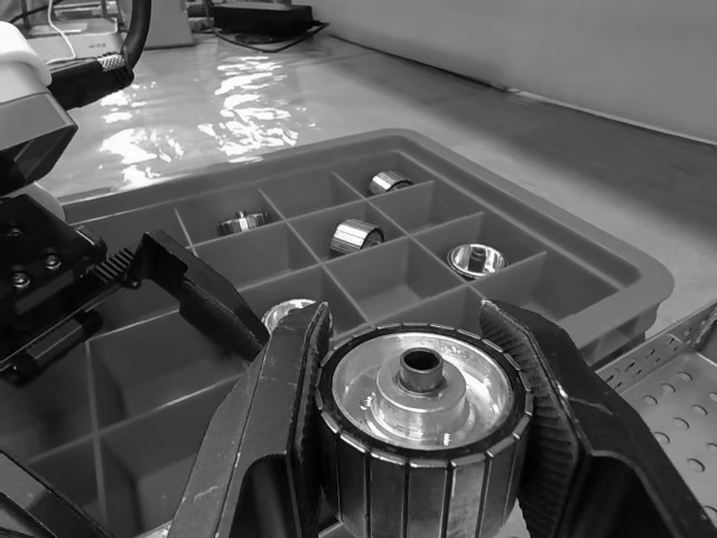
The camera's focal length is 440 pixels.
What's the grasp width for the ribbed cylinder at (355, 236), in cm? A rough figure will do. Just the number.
3
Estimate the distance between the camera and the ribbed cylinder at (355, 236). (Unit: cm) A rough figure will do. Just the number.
25
